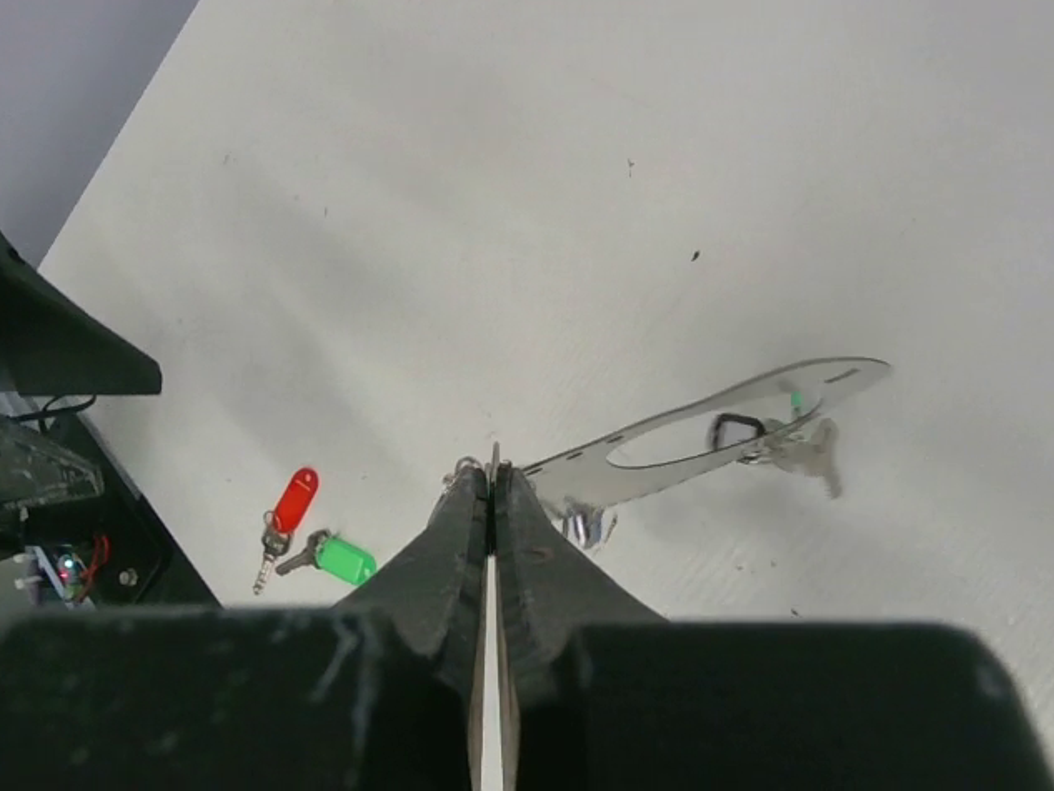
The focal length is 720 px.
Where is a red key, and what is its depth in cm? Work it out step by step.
Location: (293, 503)
Opposite edges: (278, 530), (313, 470)
Size in pixels = sqrt((313 - 278)^2 + (530 - 470)^2) = 69 px
Actual size ≈ 4.9 cm
Depth = focal length * actual size / size in pixels = 720 * 4.9 / 69 = 51.1 cm
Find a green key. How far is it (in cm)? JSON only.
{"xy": [343, 558], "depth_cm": 47.3}
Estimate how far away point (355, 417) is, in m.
0.49
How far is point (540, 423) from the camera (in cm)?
43.0
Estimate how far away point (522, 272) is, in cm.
45.6
